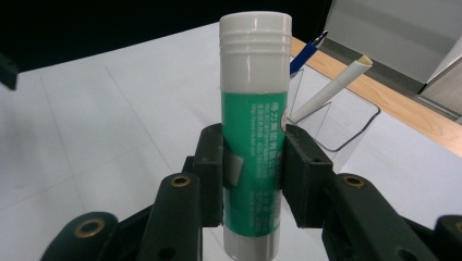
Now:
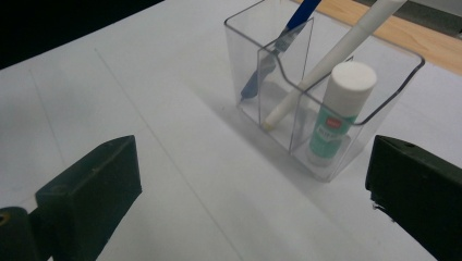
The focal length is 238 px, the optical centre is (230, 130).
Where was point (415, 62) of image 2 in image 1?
[374, 110]
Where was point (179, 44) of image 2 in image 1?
[184, 73]
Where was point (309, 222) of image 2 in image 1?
[289, 234]
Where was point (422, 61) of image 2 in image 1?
[378, 110]
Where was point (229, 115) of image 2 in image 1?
hidden
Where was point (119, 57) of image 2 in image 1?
[128, 77]
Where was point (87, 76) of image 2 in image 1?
[97, 91]
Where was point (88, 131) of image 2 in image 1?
[95, 139]
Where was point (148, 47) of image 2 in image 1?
[156, 72]
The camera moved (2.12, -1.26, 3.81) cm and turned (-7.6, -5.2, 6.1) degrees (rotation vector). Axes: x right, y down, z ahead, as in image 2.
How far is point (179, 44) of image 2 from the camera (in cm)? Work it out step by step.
Match in image 1: (184, 73)
Lens distortion: small
Corrected for the turn = (184, 73) rotated by (7.6, 5.2, -6.1) degrees = (197, 44)
Shift in x = 197 - 179 = 18 px
Pixels from centre = 197 - 230 = -33 px
Depth = (focal length * move right - pixels from centre * move ahead) / shift = (238 * 2.12 - (-33) * 3.81) / 18 = (504.56 - (-125.73)) / 18 = 630.29 / 18 = 35.0 cm
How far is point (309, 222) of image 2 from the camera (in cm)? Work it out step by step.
Match in image 1: (289, 234)
Lens distortion: small
Corrected for the turn = (289, 234) rotated by (7.6, 5.2, -6.1) degrees = (318, 193)
Shift in y = 193 - 222 = -29 px
Pixels from centre = 193 - 130 = 63 px
Depth = (focal length * move down - pixels from centre * move ahead) / shift = (238 * (-1.26) - 63 * 3.81) / (-29) = (-299.88 - 240.03) / (-29) = -539.91 / (-29) = 18.6 cm
